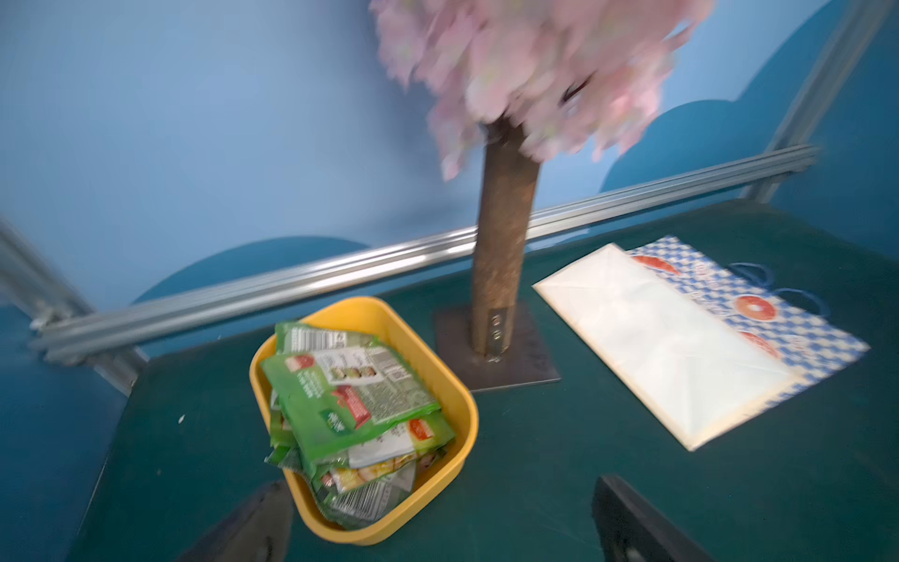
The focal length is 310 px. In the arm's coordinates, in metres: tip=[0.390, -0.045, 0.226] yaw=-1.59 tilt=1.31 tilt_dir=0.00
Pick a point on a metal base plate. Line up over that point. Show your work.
Metal base plate: pixel (522, 367)
Spot straight below the gripper: below the image
Offset right in the image ≈ 0.083 m
Offset up in the image ≈ 0.190 m
Image right, in the arm's axes = (cos(yaw), sin(yaw)) = (cos(-1.59), sin(-1.59)) = (-0.019, -1.000)
Image up, in the arm's axes = (-sin(yaw), cos(yaw)) = (1.000, -0.019)
Move = offset right × image right + offset up × image up = 0.083 × (-0.019, -1.000) + 0.190 × (1.000, -0.019) = (0.188, -0.087) m
Goal = tip + move = (0.390, -0.045) + (0.188, -0.087) = (0.578, -0.132) m
Length of the move = √(0.188² + (-0.087)²) = 0.207 m
Lined up already (within 0.02 m)? 0.207 ≥ 0.02, so no
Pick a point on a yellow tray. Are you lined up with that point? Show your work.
Yellow tray: pixel (366, 314)
Spot straight below the gripper: below the image
Offset right in the image ≈ -0.100 m
Offset up in the image ≈ 0.229 m
Image right, in the arm's axes = (cos(yaw), sin(yaw)) = (cos(-1.59), sin(-1.59)) = (-0.019, -1.000)
Image up, in the arm's axes = (-sin(yaw), cos(yaw)) = (1.000, -0.019)
Move = offset right × image right + offset up × image up = -0.100 × (-0.019, -1.000) + 0.229 × (1.000, -0.019) = (0.231, 0.096) m
Goal = tip + move = (0.390, -0.045) + (0.231, 0.096) = (0.621, 0.051) m
Length of the move = √(0.231² + 0.096²) = 0.250 m
Lined up (within 0.02 m)? 0.250 ≥ 0.02, so no
